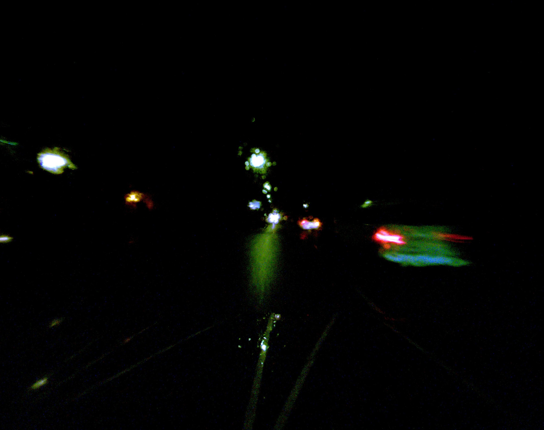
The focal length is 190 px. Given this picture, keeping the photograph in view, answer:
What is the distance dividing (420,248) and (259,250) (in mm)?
6287

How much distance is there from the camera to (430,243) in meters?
4.08

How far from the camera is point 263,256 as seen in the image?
7.81 meters

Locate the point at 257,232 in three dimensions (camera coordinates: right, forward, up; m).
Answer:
(-1.45, 17.90, -1.47)

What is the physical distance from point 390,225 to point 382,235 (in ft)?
1.83

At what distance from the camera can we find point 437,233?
13.4 feet

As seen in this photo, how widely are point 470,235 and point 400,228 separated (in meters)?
1.33

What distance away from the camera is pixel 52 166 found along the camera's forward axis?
383 centimetres

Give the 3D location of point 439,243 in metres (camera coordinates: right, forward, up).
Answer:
(3.50, 4.02, -0.54)

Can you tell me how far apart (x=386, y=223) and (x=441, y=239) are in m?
1.32

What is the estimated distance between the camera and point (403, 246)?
4275 millimetres

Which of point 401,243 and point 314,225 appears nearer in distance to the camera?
point 401,243

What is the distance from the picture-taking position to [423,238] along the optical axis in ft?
13.4

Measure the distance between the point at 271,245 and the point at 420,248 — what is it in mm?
7350

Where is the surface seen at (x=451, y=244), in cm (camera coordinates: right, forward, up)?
(380, 407, -59)

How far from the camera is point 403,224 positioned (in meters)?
4.34

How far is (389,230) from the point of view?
4.78m

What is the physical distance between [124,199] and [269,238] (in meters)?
29.2

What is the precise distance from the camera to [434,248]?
4086mm
